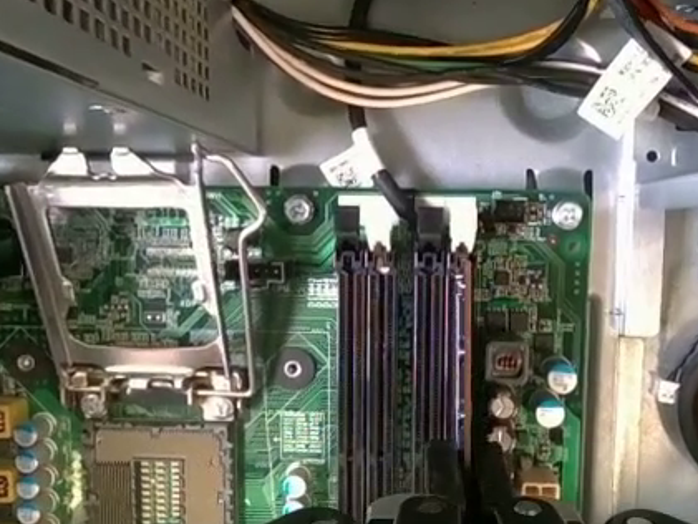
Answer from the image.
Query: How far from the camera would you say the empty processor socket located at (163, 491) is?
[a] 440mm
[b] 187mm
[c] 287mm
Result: [b] 187mm
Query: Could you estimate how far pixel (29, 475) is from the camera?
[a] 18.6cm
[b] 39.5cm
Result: [a] 18.6cm
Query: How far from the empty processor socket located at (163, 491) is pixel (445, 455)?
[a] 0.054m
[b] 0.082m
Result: [b] 0.082m
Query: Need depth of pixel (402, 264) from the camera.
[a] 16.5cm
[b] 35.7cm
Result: [a] 16.5cm
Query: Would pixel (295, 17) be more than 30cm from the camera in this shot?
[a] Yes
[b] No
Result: [b] No
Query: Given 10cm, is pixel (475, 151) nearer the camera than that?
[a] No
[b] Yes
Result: [a] No
